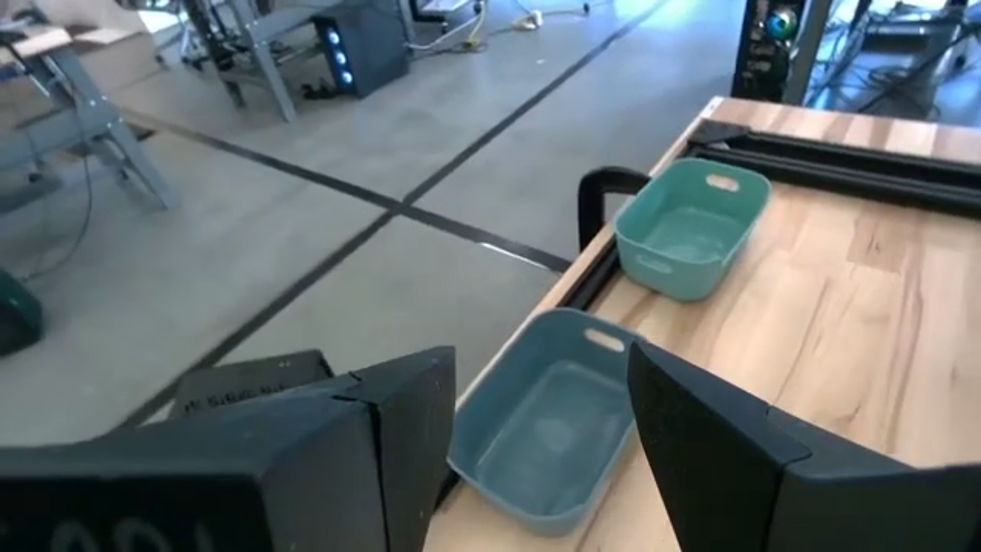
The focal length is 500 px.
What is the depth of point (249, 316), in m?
1.856
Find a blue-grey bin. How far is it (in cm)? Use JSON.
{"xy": [544, 422], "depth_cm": 39.2}
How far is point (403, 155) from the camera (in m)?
2.571
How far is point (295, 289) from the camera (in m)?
1.923
